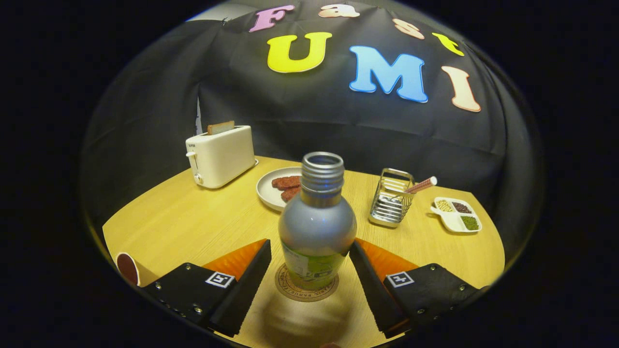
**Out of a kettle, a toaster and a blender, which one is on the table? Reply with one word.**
Toaster

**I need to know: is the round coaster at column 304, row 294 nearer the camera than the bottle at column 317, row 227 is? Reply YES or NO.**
NO

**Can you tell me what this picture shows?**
A fisheye view of a gripper's two jaws on either side of a silver bottle on a wooden table, with a white toaster, a plate of food and a metal grater behind it and colorful letters on a black backdrop.

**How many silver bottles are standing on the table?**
Just one

